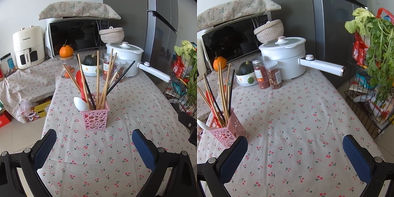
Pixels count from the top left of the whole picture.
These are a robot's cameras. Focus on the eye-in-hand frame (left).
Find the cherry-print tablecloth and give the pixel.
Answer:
(113,153)

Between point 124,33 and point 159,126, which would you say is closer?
point 159,126

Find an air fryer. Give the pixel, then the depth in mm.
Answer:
(27, 46), 428 mm

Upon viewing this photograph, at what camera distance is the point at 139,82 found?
542mm

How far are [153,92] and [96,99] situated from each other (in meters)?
0.364

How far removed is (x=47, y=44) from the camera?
52.7 centimetres

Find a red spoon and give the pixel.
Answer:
(79, 82)

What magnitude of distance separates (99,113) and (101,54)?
2.283 ft

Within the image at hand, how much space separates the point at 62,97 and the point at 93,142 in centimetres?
26.2

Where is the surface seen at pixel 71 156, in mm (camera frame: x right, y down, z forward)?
(-79, 171, 237)

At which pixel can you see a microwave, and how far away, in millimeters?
[76,35], 551 millimeters

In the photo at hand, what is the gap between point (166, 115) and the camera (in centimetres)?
35.2

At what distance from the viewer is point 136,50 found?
1.518 feet

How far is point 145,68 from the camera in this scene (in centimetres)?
49.1

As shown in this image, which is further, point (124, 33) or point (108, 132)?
point (124, 33)

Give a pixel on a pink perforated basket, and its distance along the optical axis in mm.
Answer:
[96, 117], 270 mm

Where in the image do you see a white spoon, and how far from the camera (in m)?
(80,104), 0.214 m

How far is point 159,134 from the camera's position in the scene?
28.7 centimetres

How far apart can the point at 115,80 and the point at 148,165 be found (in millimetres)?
505

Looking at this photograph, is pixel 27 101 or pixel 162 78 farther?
pixel 27 101

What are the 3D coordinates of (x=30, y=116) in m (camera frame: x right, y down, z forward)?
(-0.557, 0.139, 0.630)

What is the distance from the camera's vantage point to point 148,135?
28.9 cm

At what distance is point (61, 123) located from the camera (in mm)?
329
